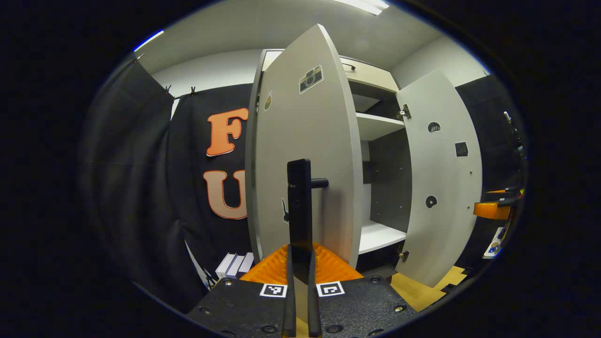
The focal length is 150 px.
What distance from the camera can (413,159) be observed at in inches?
15.43

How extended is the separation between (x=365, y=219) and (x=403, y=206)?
0.895ft

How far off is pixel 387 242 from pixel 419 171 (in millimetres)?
288

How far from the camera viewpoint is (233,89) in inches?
32.55

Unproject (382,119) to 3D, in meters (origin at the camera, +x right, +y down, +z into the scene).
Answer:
(0.266, -0.186, 0.401)

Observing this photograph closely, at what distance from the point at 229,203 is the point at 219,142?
0.409 m

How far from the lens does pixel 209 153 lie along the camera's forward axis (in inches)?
30.36

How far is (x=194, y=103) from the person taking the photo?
0.783 meters

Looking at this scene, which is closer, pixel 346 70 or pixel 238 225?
pixel 346 70

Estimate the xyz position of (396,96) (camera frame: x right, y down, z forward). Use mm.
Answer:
(368, -319, 413)

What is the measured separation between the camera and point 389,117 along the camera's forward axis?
1.620 ft

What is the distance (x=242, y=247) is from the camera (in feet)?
2.546

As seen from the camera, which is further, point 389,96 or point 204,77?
point 204,77

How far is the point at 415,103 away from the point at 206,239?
133.0 centimetres

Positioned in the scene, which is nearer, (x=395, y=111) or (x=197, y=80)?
(x=395, y=111)

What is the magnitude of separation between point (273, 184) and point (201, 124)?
0.875m

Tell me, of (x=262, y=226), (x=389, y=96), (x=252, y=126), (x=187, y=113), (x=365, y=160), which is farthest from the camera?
(x=187, y=113)

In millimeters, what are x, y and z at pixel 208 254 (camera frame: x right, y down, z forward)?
(-624, 650, 750)

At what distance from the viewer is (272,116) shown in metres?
0.258

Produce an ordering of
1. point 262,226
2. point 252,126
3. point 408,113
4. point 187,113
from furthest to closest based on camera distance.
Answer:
point 187,113 → point 408,113 → point 252,126 → point 262,226

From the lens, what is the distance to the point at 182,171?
2.393 feet

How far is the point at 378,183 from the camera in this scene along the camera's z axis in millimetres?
631

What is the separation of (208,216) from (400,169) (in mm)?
1032
